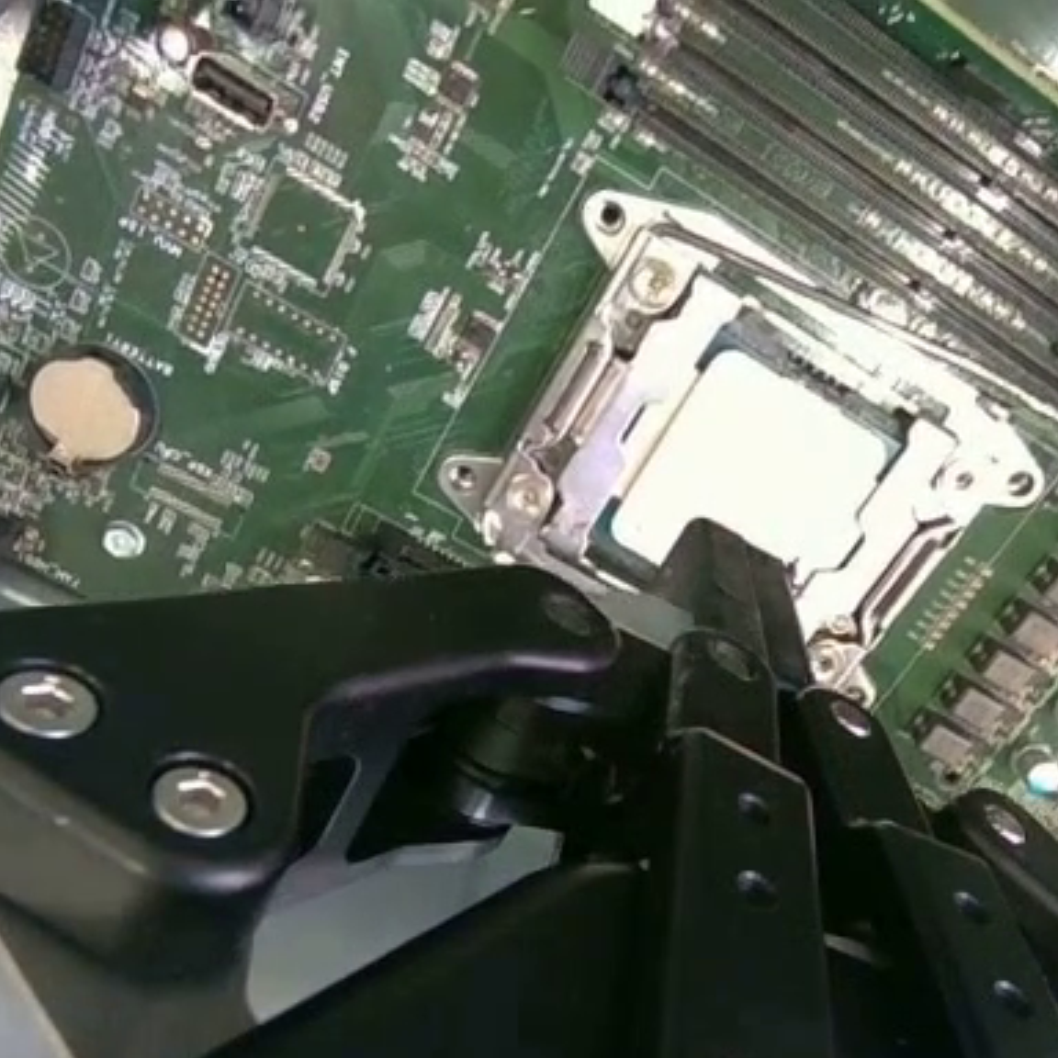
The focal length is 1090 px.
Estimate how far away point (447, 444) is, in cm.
21.3
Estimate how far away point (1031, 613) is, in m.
0.224
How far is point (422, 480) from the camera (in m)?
0.216
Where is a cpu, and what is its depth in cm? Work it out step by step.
Position in the image: (767, 450)
Endpoints: (661, 439), (856, 537)
Size in the image = sqrt((856 - 661)**2 + (537 - 439)**2) = 218 px
Real size ~ 4.3 cm
Distance from the camera = focal length * real size / size in the image = 1090 * 4.3 / 218 = 21.5 cm
